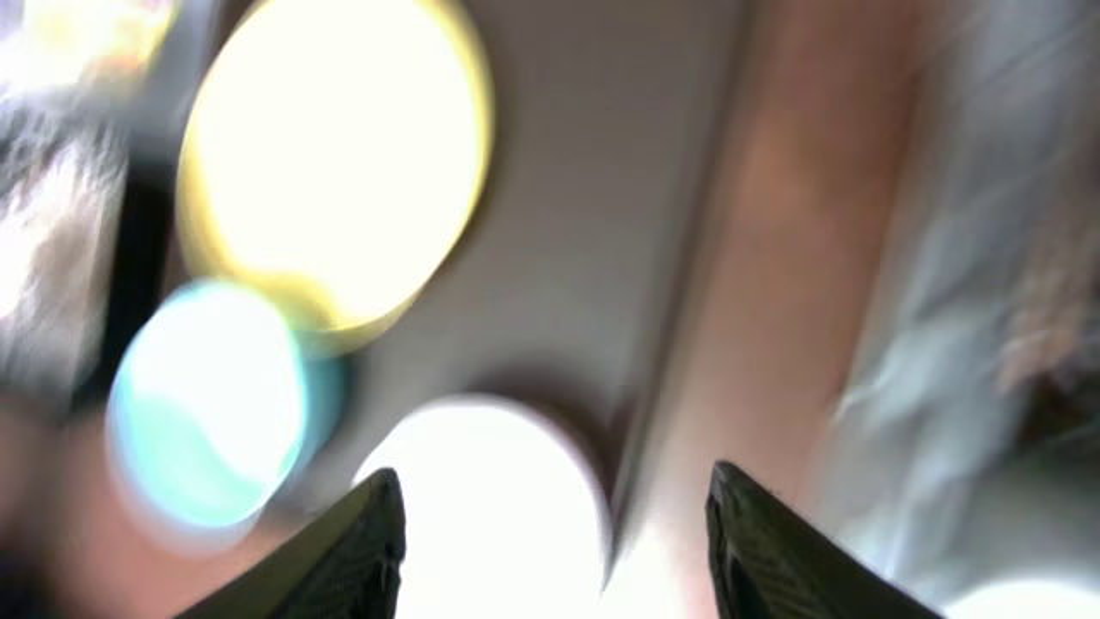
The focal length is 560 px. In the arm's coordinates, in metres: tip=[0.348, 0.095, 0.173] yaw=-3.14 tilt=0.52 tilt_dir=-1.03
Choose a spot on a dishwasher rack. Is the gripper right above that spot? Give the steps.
Dishwasher rack: pixel (997, 260)
Spot straight below the gripper: (652, 387)
Offset right in the image ≈ 0.135 m
Offset up in the image ≈ 0.057 m
Image right, in the arm's axes = (cos(yaw), sin(yaw)) = (cos(-3.14), sin(-3.14)) = (-1.000, -0.002)
Image up, in the arm's axes = (-sin(yaw), cos(yaw)) = (0.002, -1.000)
Move = offset right × image right + offset up × image up = 0.135 × (-1.000, -0.002) + 0.057 × (0.002, -1.000) = (-0.135, -0.057) m
Target = tip + move = (0.348, 0.095) + (-0.135, -0.057) = (0.213, 0.038) m
Length of the move = √((-0.135)² + (-0.057)²) = 0.147 m
Lined up (within 0.02 m)? 0.147 ≥ 0.02, so no
